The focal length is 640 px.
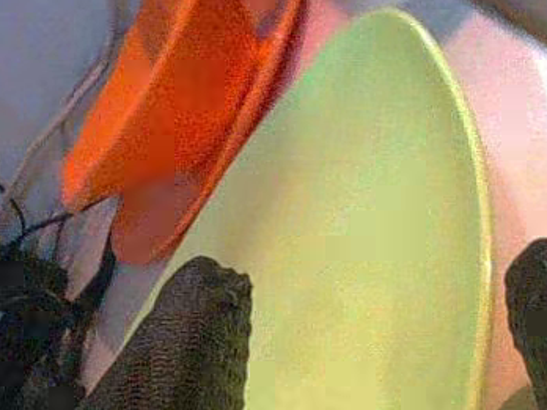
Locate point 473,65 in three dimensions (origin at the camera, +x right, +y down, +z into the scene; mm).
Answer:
(56, -39, 175)

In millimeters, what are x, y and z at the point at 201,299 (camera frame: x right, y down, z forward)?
(-10, 13, 87)

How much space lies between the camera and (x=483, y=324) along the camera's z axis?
0.362ft

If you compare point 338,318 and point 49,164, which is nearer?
point 338,318

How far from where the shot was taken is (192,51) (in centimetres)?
29.8

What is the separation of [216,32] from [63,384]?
0.819 feet

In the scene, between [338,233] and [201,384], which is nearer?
[201,384]

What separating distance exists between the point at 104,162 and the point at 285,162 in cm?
9.4

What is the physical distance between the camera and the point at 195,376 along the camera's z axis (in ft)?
0.24

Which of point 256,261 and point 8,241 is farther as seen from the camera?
point 8,241

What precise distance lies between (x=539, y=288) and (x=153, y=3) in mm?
379

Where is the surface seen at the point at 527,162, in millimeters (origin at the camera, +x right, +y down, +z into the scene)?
(59, -10, 143)

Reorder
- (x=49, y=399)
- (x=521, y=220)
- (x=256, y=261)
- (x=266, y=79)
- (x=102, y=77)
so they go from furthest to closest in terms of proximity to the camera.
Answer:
(x=102, y=77)
(x=49, y=399)
(x=266, y=79)
(x=256, y=261)
(x=521, y=220)

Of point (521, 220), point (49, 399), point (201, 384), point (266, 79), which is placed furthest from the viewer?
point (49, 399)

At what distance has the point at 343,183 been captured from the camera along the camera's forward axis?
0.21 metres

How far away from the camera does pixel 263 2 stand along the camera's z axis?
0.36m

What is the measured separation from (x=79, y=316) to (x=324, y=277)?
304mm

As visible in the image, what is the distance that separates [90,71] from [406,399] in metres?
0.48

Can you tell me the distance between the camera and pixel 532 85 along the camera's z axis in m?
0.15

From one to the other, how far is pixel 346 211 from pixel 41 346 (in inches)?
15.72

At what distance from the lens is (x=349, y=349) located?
0.564ft

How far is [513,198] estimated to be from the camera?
14.2 cm

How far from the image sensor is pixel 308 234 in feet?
0.73
